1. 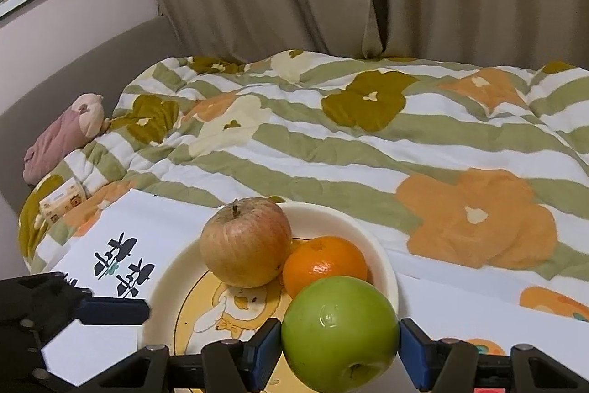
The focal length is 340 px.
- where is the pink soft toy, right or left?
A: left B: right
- A
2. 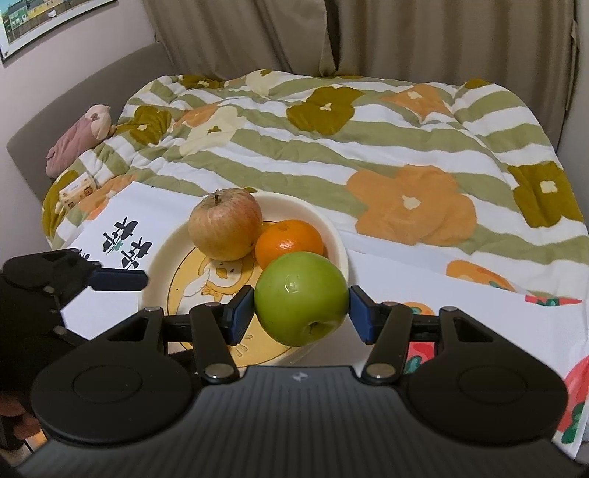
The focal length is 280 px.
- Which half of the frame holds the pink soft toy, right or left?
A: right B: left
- B
